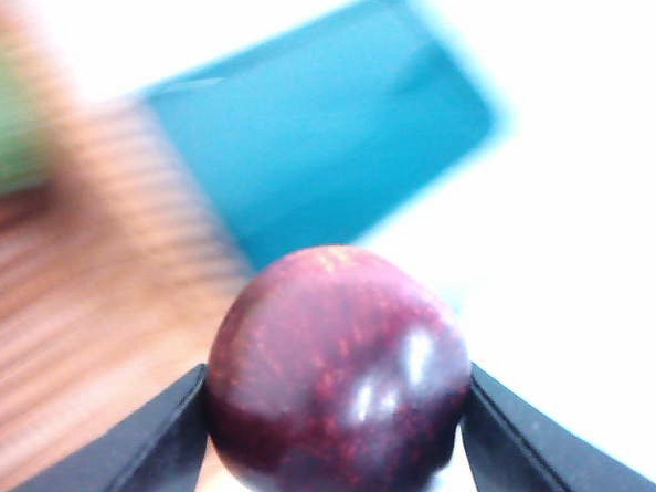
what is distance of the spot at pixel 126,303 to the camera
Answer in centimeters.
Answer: The spot at pixel 126,303 appears at a camera distance of 26.2 cm.
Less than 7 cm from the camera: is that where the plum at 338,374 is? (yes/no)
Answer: no
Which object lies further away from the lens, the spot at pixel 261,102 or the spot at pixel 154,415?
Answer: Checking the spot at pixel 261,102 against the spot at pixel 154,415, the farther from the camera turns out to be the spot at pixel 261,102.
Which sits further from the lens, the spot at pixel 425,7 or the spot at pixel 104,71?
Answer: Between the spot at pixel 425,7 and the spot at pixel 104,71, the one that lies farther from the camera is the spot at pixel 425,7.
